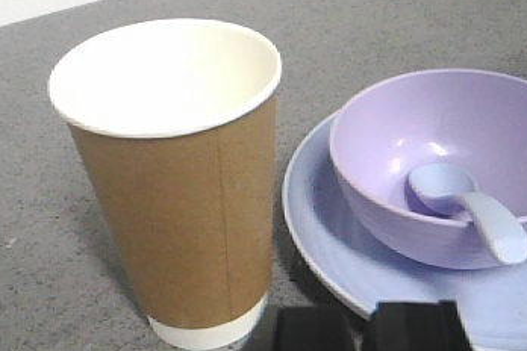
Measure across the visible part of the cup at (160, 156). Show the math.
Physical size ≈ 14.1 cm
Opposite edges: (153, 329), (167, 20)
Size in the image = √((167 − 153)² + (329 − 20)²) = 309 px
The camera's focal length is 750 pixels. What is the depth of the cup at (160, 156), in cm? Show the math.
Distance = focal length × physical size ÷ size in the image = 750 × 14.1 ÷ 309 = 34.2 cm
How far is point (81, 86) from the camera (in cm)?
30.3
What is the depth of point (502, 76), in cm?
42.0
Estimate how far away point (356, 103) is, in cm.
40.1
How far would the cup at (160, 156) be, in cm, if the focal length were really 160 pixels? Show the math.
Distance = focal length × physical size ÷ size in the image = 160 × 14.1 ÷ 309 = 7.3 cm
